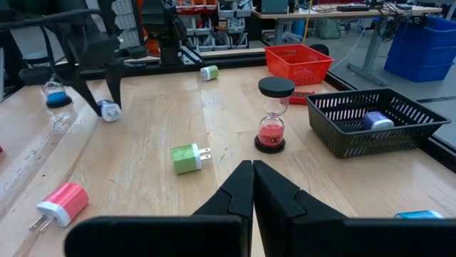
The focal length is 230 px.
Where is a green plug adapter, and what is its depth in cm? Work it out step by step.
Position in the image: (187, 157)
Edges: (188, 144), (194, 171)
Size in the image = sqrt((194 - 188)^2 + (171 - 144)^2) = 28 px
Real size ≈ 3.5 cm
Distance from the camera = focal length * real size / size in the image = 230 * 3.5 / 28 = 28.8 cm
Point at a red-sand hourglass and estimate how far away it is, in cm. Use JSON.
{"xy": [274, 113], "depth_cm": 31.1}
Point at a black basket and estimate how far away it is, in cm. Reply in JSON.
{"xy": [370, 123], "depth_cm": 34.5}
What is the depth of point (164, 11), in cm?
52.3
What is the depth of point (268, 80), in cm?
30.2
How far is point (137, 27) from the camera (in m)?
2.194
